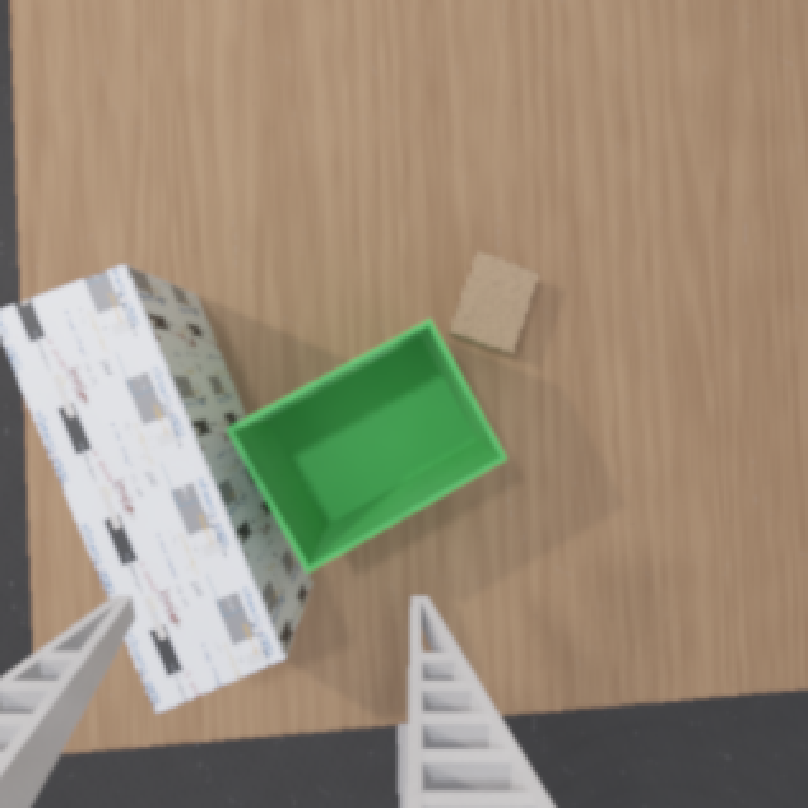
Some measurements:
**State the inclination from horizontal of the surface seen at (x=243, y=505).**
90 degrees

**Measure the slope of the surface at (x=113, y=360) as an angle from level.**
0 degrees

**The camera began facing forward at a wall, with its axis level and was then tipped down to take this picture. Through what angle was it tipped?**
87 degrees

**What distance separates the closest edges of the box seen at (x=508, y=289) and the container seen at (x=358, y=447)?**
1.3 cm

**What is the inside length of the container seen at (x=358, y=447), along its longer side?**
10.7 cm

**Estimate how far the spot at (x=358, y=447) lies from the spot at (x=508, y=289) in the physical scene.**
13.3 cm

